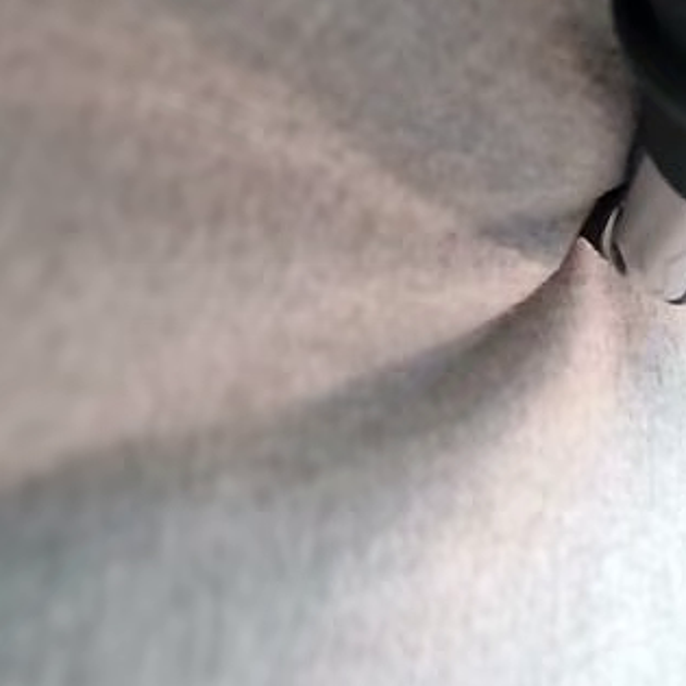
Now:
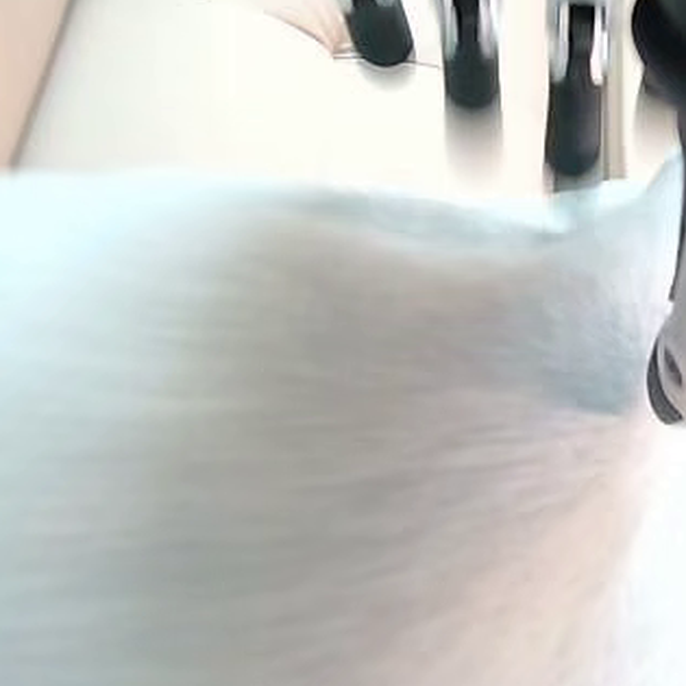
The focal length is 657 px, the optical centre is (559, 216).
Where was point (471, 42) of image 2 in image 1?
moved
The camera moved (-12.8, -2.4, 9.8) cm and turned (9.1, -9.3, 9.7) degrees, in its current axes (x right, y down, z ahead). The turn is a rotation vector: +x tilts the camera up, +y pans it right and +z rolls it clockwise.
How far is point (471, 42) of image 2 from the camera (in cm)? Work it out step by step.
Same point in image 1: it moved, so can't triangulate
Depth ≈ 16.9 cm
